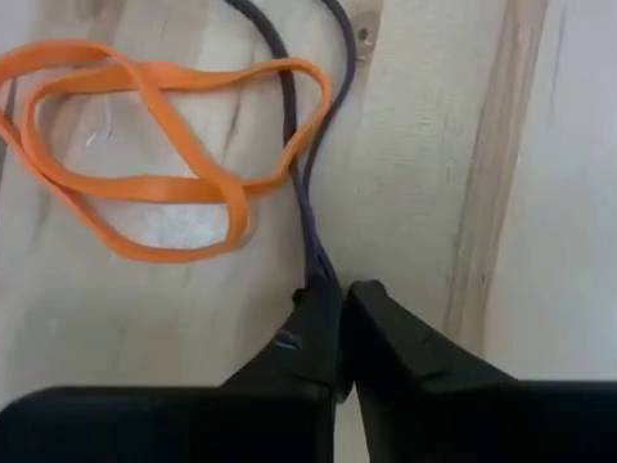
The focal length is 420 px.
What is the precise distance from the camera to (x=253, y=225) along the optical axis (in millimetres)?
95

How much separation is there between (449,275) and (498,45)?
0.056 metres

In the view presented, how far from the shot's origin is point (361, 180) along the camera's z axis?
0.317ft

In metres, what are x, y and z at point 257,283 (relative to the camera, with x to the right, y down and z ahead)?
(-0.012, 0.012, 0.096)

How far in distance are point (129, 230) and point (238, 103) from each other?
0.038 metres

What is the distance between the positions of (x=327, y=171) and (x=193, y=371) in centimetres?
5.5

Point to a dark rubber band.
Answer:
[306, 203]

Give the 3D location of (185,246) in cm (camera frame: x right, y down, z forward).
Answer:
(-2.8, 0.3, 9.5)

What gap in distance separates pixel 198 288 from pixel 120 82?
0.049 meters

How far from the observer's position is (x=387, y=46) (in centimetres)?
9.6

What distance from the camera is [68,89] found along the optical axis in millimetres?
91

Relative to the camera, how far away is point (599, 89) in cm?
10.0

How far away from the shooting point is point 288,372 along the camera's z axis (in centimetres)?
6.1

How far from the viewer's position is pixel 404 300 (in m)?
0.098

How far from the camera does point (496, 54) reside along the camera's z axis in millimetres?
98

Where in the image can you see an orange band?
[158,190]
